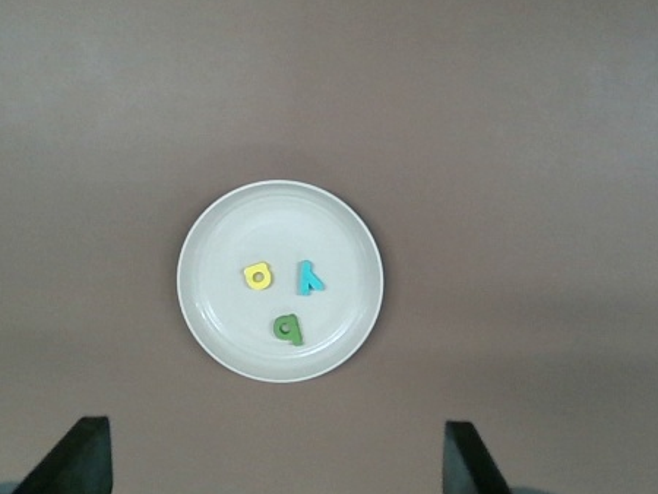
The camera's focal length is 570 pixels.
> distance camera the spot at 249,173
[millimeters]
556
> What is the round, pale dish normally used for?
Serving food
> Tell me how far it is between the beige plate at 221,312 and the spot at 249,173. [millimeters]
142
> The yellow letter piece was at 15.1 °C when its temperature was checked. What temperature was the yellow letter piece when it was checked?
15.1 °C
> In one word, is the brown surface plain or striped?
Plain
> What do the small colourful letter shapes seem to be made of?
Plastic or foam
